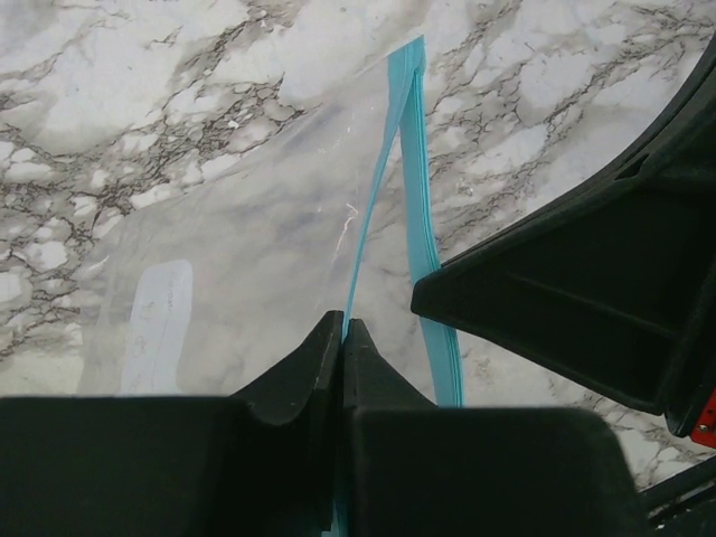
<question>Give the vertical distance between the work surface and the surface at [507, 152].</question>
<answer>Roughly 0.0 centimeters.</answer>
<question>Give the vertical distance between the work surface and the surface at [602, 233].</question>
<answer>Roughly 22.7 centimeters.</answer>
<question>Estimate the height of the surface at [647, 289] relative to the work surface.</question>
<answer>Roughly 23.0 centimeters.</answer>
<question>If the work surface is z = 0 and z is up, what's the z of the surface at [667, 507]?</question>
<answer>Roughly 0.0 centimeters.</answer>
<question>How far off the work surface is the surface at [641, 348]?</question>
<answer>Roughly 22.5 centimeters.</answer>
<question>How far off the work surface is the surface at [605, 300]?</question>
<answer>Roughly 22.3 centimeters.</answer>
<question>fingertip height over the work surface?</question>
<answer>Roughly 19.3 centimeters.</answer>
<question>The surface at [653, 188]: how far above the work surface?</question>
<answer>Roughly 23.9 centimeters.</answer>
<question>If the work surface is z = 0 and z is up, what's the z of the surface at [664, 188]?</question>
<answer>Roughly 24.1 centimeters.</answer>
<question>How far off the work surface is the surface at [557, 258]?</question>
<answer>Roughly 21.8 centimeters.</answer>
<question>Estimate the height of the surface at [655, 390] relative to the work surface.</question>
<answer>Roughly 22.8 centimeters.</answer>
